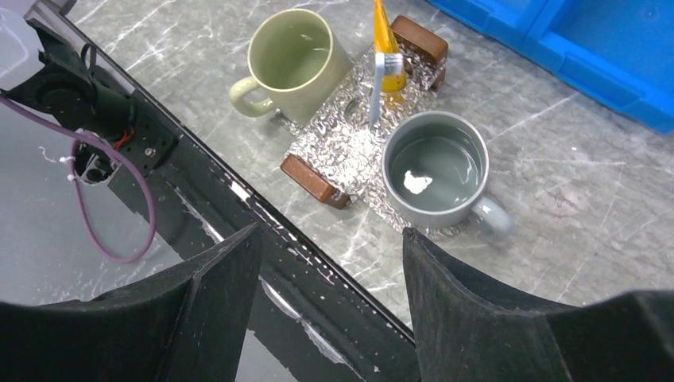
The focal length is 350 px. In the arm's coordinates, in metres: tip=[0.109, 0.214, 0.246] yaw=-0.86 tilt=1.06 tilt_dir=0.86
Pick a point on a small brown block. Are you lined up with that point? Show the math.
Small brown block: pixel (328, 195)
Going straight down, the gripper lands at: (396, 243)
Offset right in the picture ≈ -0.053 m
Offset up in the picture ≈ 0.043 m
Picture right, in the arm's axes = (cos(yaw), sin(yaw)) = (cos(-0.86), sin(-0.86)) = (0.652, -0.758)
Picture up, in the arm's axes = (-sin(yaw), cos(yaw)) = (0.758, 0.652)
Move = offset right × picture right + offset up × picture up = -0.053 × (0.652, -0.758) + 0.043 × (0.758, 0.652) = (-0.002, 0.068) m
Goal = tip + move = (0.109, 0.214) + (-0.002, 0.068) = (0.107, 0.282) m
Length of the move = √((-0.002)² + 0.068²) = 0.068 m
Lined up (within 0.02 m)? 0.068 ≥ 0.02, so no
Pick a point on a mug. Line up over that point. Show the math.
Mug: pixel (298, 57)
Going straight down, the gripper lands at: (396, 243)
Offset right in the picture ≈ -0.108 m
Offset up in the picture ≈ 0.221 m
Picture right, in the arm's axes = (cos(yaw), sin(yaw)) = (cos(-0.86), sin(-0.86)) = (0.652, -0.758)
Picture up, in the arm's axes = (-sin(yaw), cos(yaw)) = (0.758, 0.652)
Move = offset right × picture right + offset up × picture up = -0.108 × (0.652, -0.758) + 0.221 × (0.758, 0.652) = (0.097, 0.226) m
Goal = tip + move = (0.109, 0.214) + (0.097, 0.226) = (0.206, 0.440) m
Length of the move = √(0.097² + 0.226²) = 0.246 m
Already lined up (within 0.02 m)? 0.246 ≥ 0.02, so no
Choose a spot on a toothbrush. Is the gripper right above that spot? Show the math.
Toothbrush: pixel (389, 61)
Going straight down, the gripper lands at: (396, 243)
Offset right in the picture ≈ 0.021 m, after correcting for the viewing angle (in raw pixels, the point is left of the landing spot)
Offset up in the picture ≈ 0.107 m
Picture right, in the arm's axes = (cos(yaw), sin(yaw)) = (cos(-0.86), sin(-0.86)) = (0.652, -0.758)
Picture up, in the arm's axes = (-sin(yaw), cos(yaw)) = (0.758, 0.652)
Move = offset right × picture right + offset up × picture up = 0.021 × (0.652, -0.758) + 0.107 × (0.758, 0.652) = (0.095, 0.054) m
Goal = tip + move = (0.109, 0.214) + (0.095, 0.054) = (0.204, 0.268) m
Length of the move = √(0.095² + 0.054²) = 0.109 m
Lined up (within 0.02 m)? 0.109 ≥ 0.02, so no
